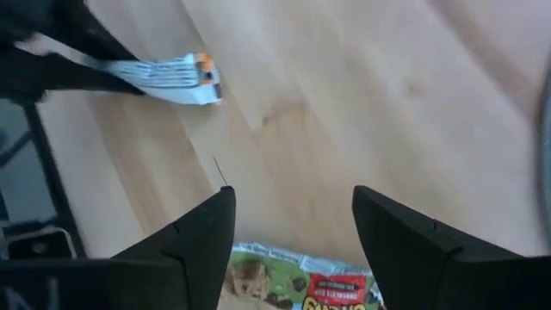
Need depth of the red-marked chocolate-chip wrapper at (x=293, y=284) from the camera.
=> about 15.5 cm
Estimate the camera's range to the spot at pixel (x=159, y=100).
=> about 22.5 cm
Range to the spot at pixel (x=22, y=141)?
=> about 27.9 cm
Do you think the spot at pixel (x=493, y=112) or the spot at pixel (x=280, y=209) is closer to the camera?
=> the spot at pixel (x=493, y=112)
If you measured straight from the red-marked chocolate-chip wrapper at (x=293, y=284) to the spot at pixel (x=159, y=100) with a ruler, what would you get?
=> about 16.9 cm
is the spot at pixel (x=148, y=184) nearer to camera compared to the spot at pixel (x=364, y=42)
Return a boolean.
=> false
